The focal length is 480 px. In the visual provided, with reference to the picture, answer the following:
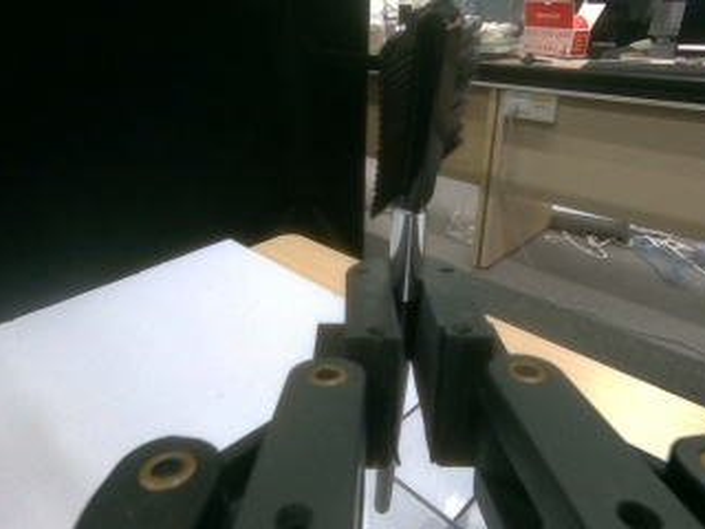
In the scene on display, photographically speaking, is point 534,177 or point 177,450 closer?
point 177,450

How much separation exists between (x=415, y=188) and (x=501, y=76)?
1.115 m

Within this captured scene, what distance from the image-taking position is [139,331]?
0.441 meters

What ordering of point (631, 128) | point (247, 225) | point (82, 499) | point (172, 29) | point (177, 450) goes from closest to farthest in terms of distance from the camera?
point (177, 450) < point (82, 499) < point (172, 29) < point (247, 225) < point (631, 128)

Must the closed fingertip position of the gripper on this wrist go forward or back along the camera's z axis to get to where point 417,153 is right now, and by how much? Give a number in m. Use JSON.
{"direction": "back", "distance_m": 0.025}

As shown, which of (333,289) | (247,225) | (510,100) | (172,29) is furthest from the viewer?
(510,100)

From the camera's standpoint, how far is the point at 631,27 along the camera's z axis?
1966mm

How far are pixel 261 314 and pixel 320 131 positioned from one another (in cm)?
93.2

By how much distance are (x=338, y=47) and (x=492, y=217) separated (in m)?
0.894

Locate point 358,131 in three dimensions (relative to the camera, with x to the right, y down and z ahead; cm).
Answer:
(1.6, -37.4, 134.3)

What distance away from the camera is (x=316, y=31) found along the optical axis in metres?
1.202

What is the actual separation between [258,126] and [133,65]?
32.5 cm

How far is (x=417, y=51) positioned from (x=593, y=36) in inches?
83.73

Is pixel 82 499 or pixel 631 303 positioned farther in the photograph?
pixel 631 303

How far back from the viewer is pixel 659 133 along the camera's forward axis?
132.3cm

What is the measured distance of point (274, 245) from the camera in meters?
0.637

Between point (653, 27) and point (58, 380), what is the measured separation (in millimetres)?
2423

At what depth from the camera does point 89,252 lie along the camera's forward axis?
909 millimetres

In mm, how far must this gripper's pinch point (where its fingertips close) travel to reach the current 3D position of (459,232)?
2112

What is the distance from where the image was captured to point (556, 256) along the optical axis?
2.015 m

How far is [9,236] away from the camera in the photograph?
31.40 inches

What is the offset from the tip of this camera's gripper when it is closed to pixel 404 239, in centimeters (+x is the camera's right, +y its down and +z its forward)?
(0.1, -1.2, -1.7)

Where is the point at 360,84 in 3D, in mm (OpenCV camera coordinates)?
(21, -485, 1291)

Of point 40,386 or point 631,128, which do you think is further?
point 631,128

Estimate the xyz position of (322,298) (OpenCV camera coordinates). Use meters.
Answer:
(-0.030, 0.035, 0.487)

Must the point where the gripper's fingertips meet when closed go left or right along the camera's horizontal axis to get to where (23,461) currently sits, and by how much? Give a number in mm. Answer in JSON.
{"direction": "left", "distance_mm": 228}

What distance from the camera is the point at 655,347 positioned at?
1.501 meters
